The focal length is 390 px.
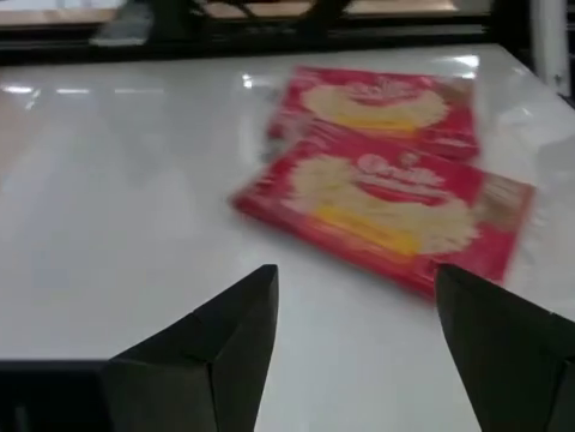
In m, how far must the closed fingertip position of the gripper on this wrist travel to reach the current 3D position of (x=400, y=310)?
0.10

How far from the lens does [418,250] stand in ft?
0.67

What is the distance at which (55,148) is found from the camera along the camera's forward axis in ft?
1.03

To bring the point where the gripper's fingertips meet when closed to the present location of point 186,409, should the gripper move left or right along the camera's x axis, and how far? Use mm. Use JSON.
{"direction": "left", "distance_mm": 34}

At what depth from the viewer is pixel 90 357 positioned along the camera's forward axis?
193 millimetres

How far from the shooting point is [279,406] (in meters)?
0.17

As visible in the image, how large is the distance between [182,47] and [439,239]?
1.099 feet

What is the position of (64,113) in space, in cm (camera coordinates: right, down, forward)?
(-19.2, -8.9, 35.2)

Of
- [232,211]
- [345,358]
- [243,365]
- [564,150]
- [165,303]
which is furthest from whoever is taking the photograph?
[564,150]

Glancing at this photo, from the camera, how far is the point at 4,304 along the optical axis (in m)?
0.22

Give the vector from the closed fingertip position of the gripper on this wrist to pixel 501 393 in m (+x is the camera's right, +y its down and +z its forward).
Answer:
(0.022, 0.014, -0.037)

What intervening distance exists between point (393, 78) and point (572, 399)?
0.32 m

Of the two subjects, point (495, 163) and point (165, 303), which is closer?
point (165, 303)

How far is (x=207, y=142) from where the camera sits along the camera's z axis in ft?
1.02

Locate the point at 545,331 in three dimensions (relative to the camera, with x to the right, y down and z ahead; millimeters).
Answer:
(45, 20, 63)

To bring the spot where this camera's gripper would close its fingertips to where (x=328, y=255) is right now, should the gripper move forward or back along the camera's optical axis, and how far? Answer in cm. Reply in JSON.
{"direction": "forward", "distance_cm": 11.8}

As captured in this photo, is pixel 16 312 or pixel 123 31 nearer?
pixel 16 312

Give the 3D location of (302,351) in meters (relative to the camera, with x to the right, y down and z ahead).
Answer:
(0.007, 0.065, 0.186)

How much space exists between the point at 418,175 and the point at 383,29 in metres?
0.26

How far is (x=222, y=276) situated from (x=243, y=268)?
0.01 m

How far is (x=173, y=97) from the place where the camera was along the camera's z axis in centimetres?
36.2

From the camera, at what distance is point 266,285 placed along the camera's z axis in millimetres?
92

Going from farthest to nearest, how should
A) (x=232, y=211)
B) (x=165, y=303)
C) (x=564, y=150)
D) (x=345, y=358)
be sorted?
(x=564, y=150) > (x=232, y=211) > (x=165, y=303) > (x=345, y=358)

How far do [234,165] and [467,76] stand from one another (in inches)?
9.99

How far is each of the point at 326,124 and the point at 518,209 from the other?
14.4cm

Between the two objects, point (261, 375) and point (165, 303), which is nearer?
point (261, 375)

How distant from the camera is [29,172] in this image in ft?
0.97
